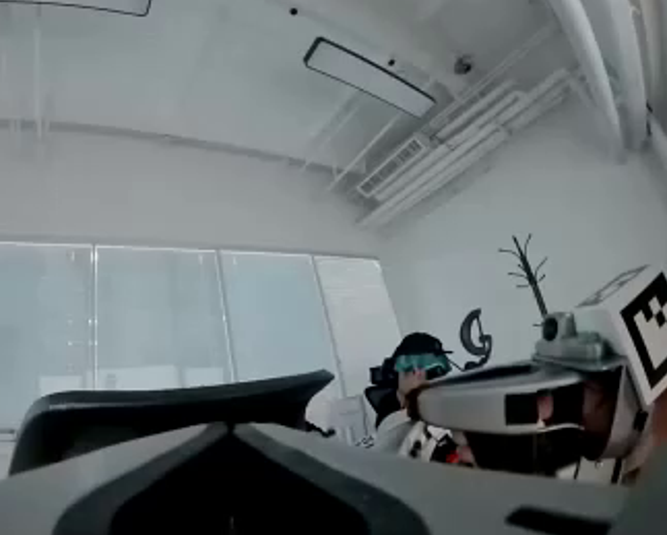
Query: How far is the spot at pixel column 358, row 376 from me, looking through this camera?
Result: That's 309.3 centimetres.
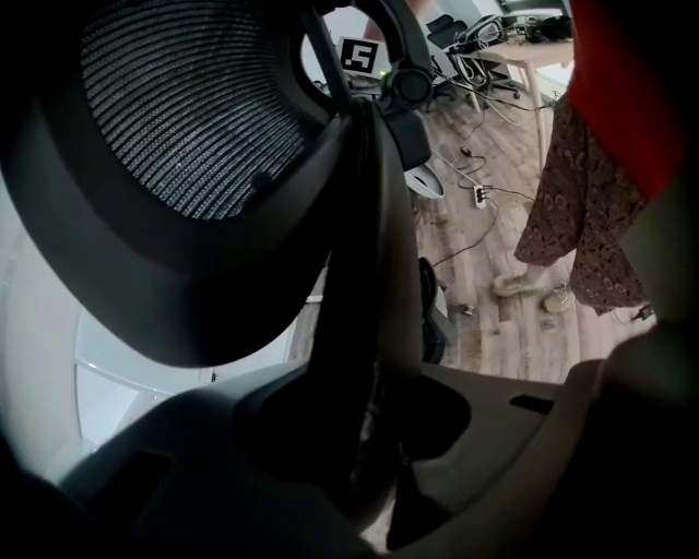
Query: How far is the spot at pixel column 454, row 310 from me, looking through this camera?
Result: That's 81.8 centimetres.
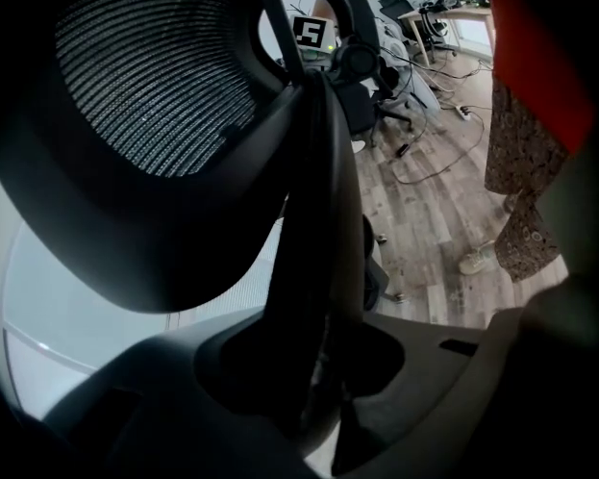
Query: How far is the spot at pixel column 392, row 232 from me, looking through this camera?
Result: That's 87.5 centimetres.
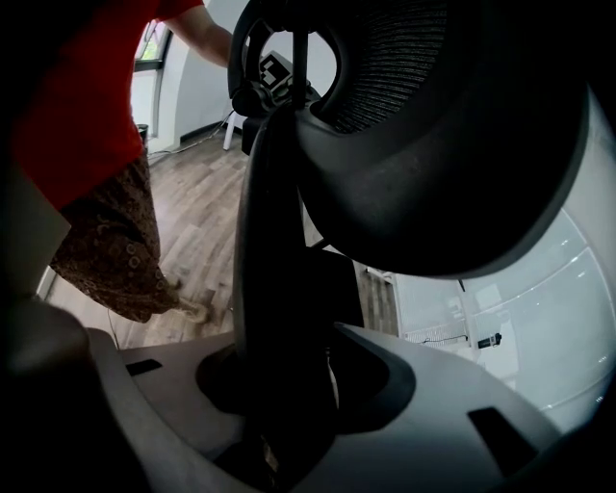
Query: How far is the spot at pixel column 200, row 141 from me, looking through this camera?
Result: That's 133.7 centimetres.
